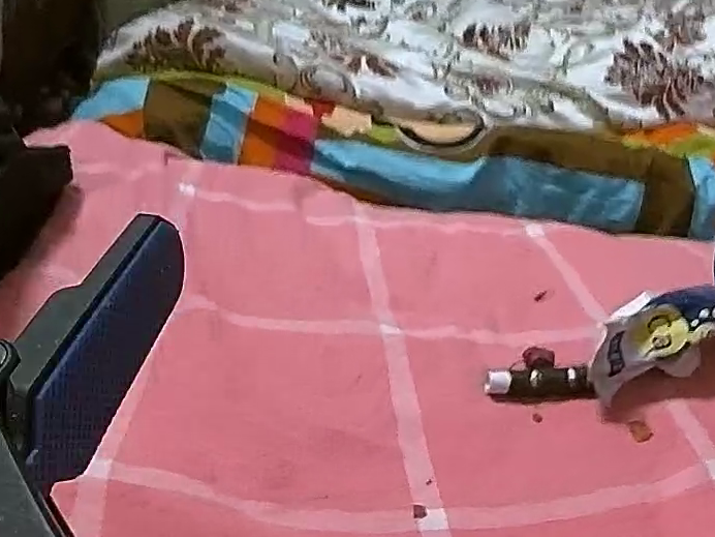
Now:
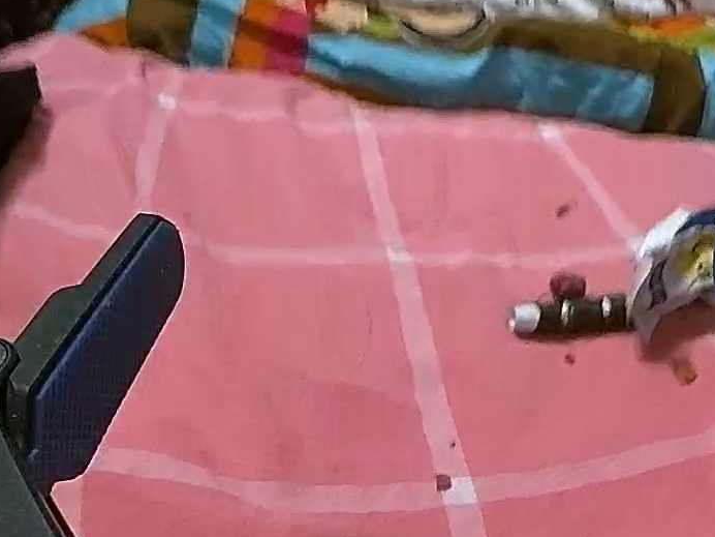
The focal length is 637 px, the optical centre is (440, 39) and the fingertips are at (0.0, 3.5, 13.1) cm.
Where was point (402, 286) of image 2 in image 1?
[392, 353]
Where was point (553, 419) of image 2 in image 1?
[519, 465]
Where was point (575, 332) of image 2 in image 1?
[543, 396]
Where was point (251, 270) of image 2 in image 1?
[257, 333]
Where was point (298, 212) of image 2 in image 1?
[300, 289]
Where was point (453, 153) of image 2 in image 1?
[442, 246]
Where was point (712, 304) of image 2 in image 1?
[668, 372]
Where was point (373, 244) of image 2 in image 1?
[367, 319]
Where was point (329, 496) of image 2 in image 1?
[317, 516]
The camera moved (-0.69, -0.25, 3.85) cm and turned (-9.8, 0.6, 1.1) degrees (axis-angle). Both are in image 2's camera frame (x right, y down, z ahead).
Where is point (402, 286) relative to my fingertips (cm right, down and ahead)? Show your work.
Match in image 1: (392, 353)
Lens distortion: too large to triangulate
Depth ≈ 21.8 cm
Right of the camera ≈ -1.4 cm
Down from the camera ≈ 8.9 cm
From the fingertips = (right, down, depth) − fingertips = (-1.4, 8.9, 21.8) − (0.0, 3.5, 13.1) = (-1.4, 5.4, 8.7) cm
Between the fingers? no
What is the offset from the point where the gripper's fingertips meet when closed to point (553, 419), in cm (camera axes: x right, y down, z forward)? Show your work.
Match in image 1: (519, 465)
Lens distortion: too large to triangulate
Depth ≈ 16.7 cm
Right of the camera ≈ 3.4 cm
Down from the camera ≈ 11.6 cm
From the fingertips = (right, down, depth) − fingertips = (3.4, 11.6, 16.7) − (0.0, 3.5, 13.1) = (3.4, 8.1, 3.6) cm
Between the fingers? no
